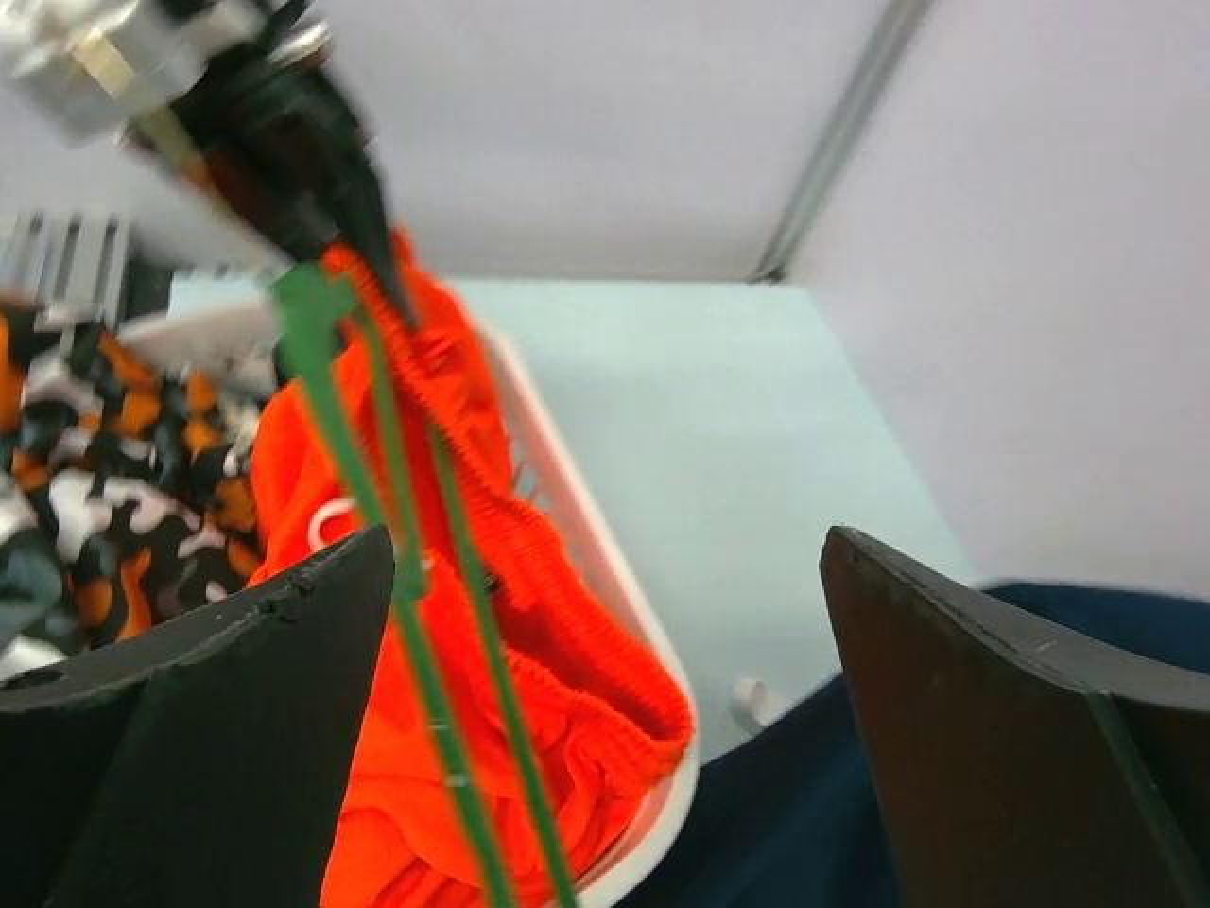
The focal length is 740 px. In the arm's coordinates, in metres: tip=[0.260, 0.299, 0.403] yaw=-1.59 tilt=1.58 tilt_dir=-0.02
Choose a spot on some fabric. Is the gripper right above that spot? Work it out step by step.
Fabric: pixel (607, 714)
Where the gripper would land: (467, 809)
Error right in the image ≈ 0.054 m
Error up in the image ≈ 0.037 m
Image right, in the arm's axes = (cos(yaw), sin(yaw)) = (cos(-1.59), sin(-1.59)) = (-0.019, -1.000)
Image up, in the arm's axes = (-sin(yaw), cos(yaw)) = (1.000, -0.019)
Move = error right × image right + error up × image up = 0.054 × (-0.019, -1.000) + 0.037 × (1.000, -0.019) = (0.036, -0.055) m
Target = tip + move = (0.260, 0.299) + (0.036, -0.055) = (0.296, 0.244) m
Distance to move = √(0.036² + (-0.055)²) = 0.066 m
Lined up (within 0.02 m)? 0.066 ≥ 0.02, so no
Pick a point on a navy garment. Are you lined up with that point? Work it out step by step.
Navy garment: pixel (783, 827)
Where the gripper would land: (467, 809)
Error right in the image ≈ 0.130 m
Error up in the image ≈ -0.008 m
Image right, in the arm's axes = (cos(yaw), sin(yaw)) = (cos(-1.59), sin(-1.59)) = (-0.019, -1.000)
Image up, in the arm's axes = (-sin(yaw), cos(yaw)) = (1.000, -0.019)
Move = error right × image right + error up × image up = 0.130 × (-0.019, -1.000) + (-0.008) × (1.000, -0.019) = (-0.010, -0.130) m
Target = tip + move = (0.260, 0.299) + (-0.010, -0.130) = (0.250, 0.169) m
Distance to move = √((-0.010)² + (-0.130)²) = 0.130 m
Lined up (within 0.02 m)? 0.130 ≥ 0.02, so no
